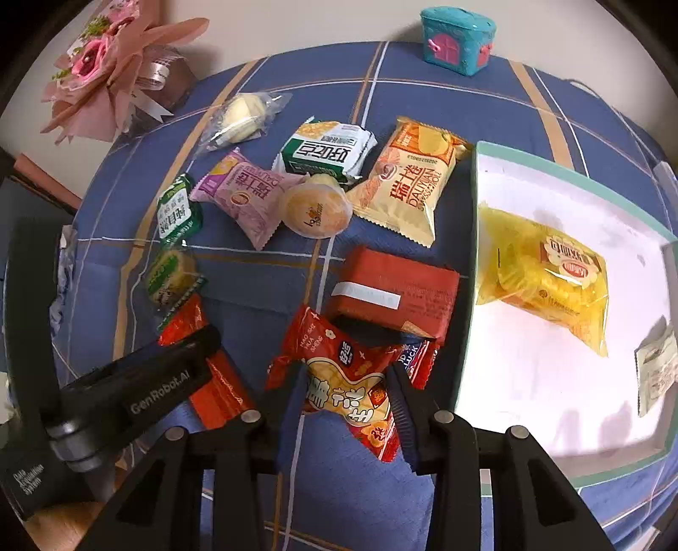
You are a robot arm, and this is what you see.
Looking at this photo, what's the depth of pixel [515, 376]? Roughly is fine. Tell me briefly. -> Pixel [515, 376] is at a depth of 13 cm.
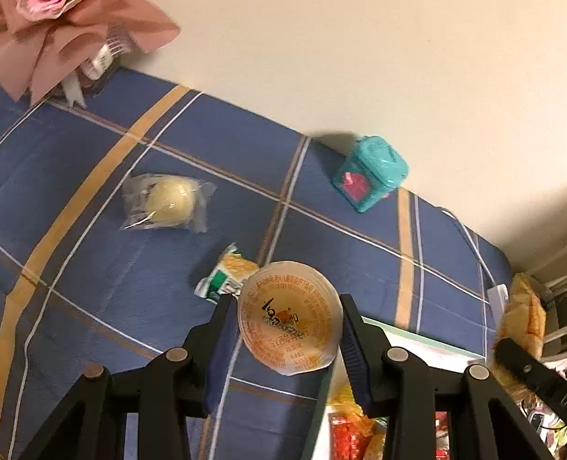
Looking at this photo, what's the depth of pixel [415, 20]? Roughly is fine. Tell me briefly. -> Pixel [415, 20] is at a depth of 27 cm.
